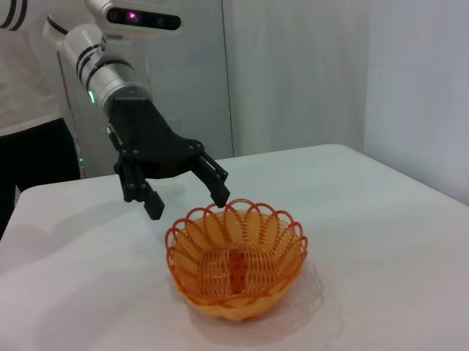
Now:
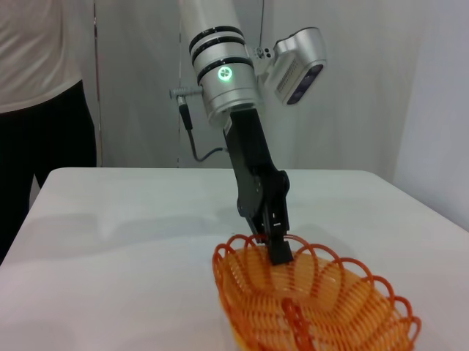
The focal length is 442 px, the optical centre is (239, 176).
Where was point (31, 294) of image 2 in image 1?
[11, 317]
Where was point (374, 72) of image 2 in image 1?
[333, 45]
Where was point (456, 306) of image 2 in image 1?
[425, 265]
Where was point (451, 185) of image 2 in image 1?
[414, 147]
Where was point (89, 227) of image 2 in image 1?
[64, 242]
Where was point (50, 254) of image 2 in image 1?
[26, 275]
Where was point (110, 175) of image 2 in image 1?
[81, 187]
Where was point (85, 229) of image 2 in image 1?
[60, 245]
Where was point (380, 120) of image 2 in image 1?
[345, 91]
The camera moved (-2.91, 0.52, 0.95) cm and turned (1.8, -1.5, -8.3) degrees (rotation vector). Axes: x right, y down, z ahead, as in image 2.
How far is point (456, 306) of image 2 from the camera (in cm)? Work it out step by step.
Match in image 1: (425, 265)
Lens distortion: small
With the camera's turn undone = (425, 265) rotated by (-1.8, 1.5, 8.3) degrees = (424, 308)
Parallax in x = 424 - 456 = -32 px
Pixels from centre = 424 - 239 = 185 px
Depth = (focal length · move right - pixels from centre · move ahead) / parallax = (442 · (-2.91) - 185 · 0.95) / (-32) = (-1286.22 - 175.75) / (-32) = -1461.97 / (-32) = 45.7 cm
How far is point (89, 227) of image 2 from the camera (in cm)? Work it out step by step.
Match in image 1: (64, 242)
Lens distortion: small
With the camera's turn undone = (64, 242) rotated by (-1.8, 1.5, 8.3) degrees = (68, 230)
Parallax in x = 68 - 89 = -21 px
Pixels from centre = 68 - 239 = -171 px
Depth = (focal length · move right - pixels from centre · move ahead) / parallax = (442 · (-2.91) - (-171) · 0.95) / (-21) = (-1286.22 - (-162.45)) / (-21) = -1123.77 / (-21) = 53.5 cm
